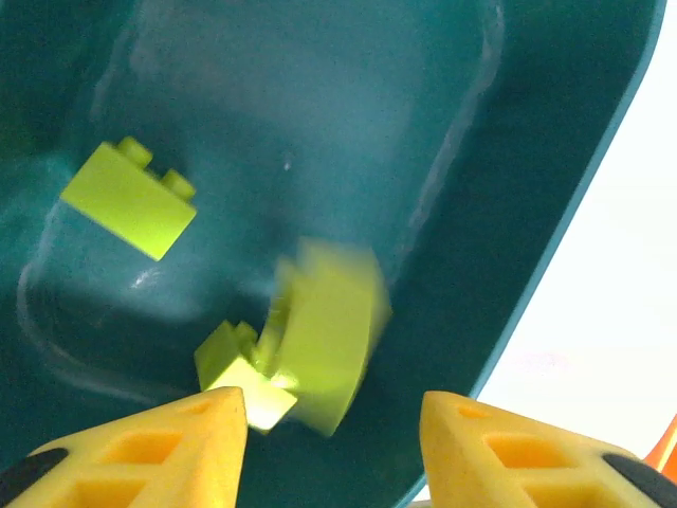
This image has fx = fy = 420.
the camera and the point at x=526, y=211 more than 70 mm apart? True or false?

True

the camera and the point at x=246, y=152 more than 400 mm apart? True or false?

False

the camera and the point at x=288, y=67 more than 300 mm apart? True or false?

False

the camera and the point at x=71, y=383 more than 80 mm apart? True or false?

True

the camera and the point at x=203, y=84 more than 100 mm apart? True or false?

True

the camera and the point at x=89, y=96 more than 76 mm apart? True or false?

True

